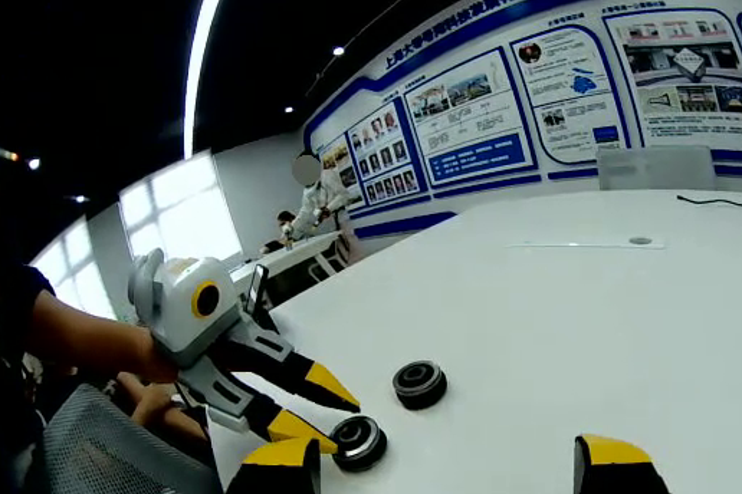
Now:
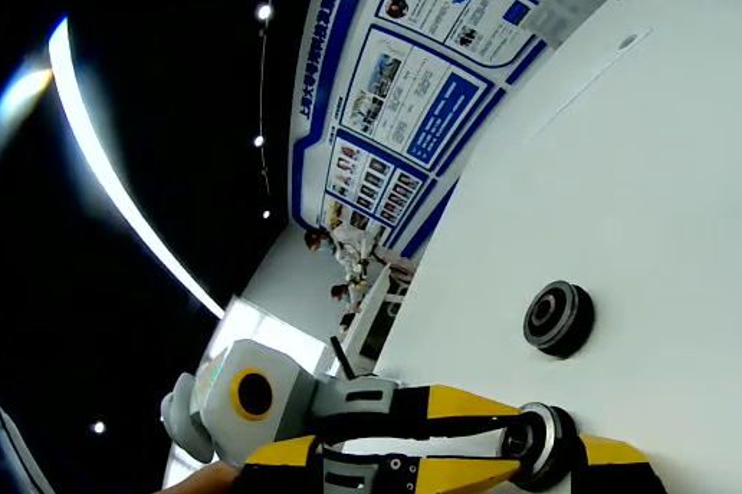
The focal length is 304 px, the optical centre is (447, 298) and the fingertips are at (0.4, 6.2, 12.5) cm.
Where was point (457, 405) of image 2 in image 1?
[326, 381]
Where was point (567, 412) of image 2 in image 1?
[386, 438]
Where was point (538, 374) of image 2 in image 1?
[386, 405]
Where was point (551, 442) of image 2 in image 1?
[365, 446]
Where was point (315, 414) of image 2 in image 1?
[230, 336]
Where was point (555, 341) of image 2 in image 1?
[408, 395]
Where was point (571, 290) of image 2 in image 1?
[438, 374]
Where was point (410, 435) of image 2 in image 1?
[284, 386]
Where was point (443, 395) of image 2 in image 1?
[320, 371]
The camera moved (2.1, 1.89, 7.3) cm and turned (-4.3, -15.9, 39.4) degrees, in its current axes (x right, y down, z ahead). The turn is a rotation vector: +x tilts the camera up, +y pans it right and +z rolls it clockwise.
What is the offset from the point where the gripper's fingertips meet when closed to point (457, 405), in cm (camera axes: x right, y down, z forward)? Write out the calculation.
Same point in image 1: (326, 381)
Lens distortion: too large to triangulate
Depth ≈ 14.4 cm
Right of the camera ≈ 0.5 cm
Down from the camera ≈ 5.3 cm
From the fingertips = (right, down, depth) − fingertips = (0.5, 5.3, 14.4) − (0.4, 6.2, 12.5) = (0.1, -0.9, 1.9) cm
Between the fingers? no
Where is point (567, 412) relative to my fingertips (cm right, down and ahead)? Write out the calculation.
Same point in image 1: (386, 438)
Lens distortion: too large to triangulate
Depth ≈ 13.1 cm
Right of the camera ≈ 5.8 cm
Down from the camera ≈ 5.5 cm
From the fingertips = (right, down, depth) − fingertips = (5.8, 5.5, 13.1) − (0.4, 6.2, 12.5) = (5.4, -0.7, 0.6) cm
Between the fingers? no
